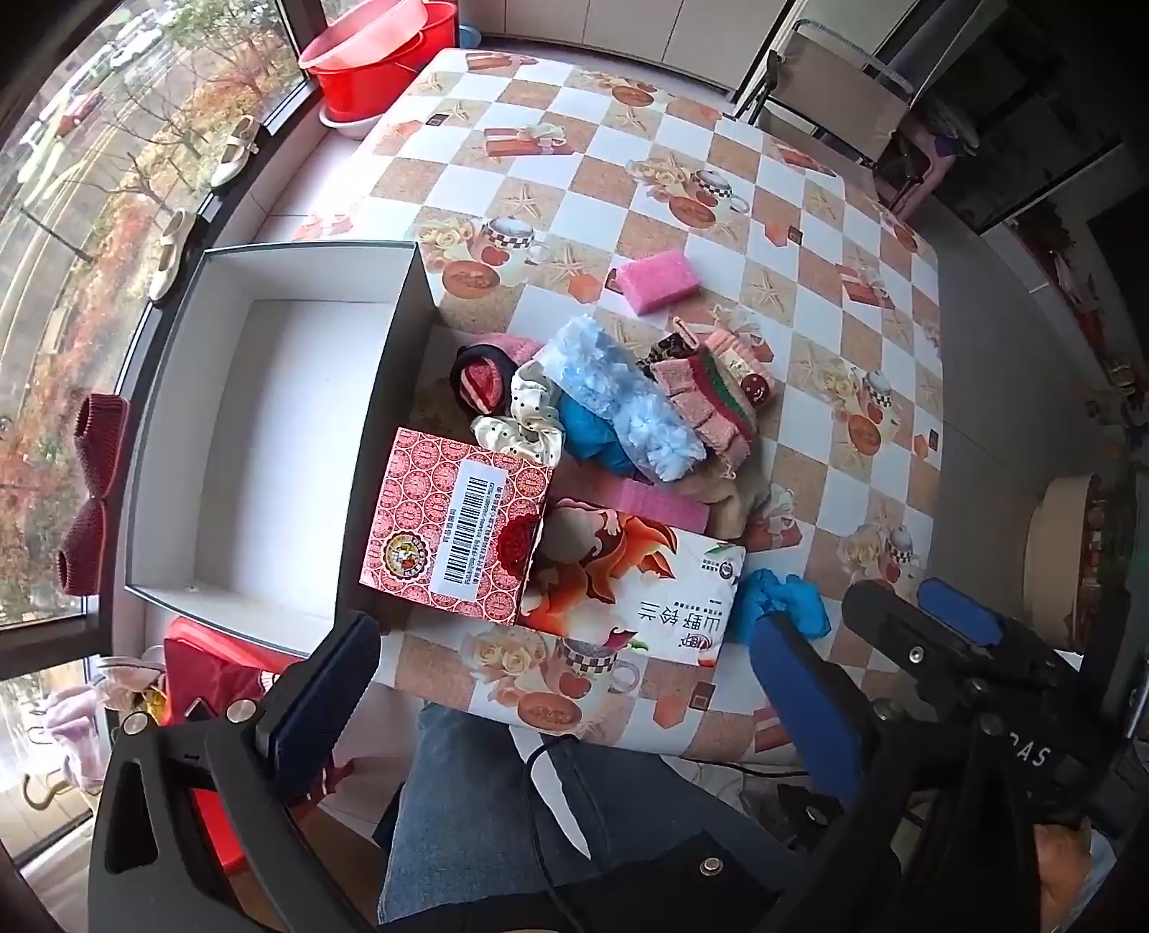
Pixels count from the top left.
Q1. What are the camera-frame x, y, z coordinates of the pink sponge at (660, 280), in centimetres? The axes are x right, y up, z backward.
A1. (8.5, 18.5, -35.3)

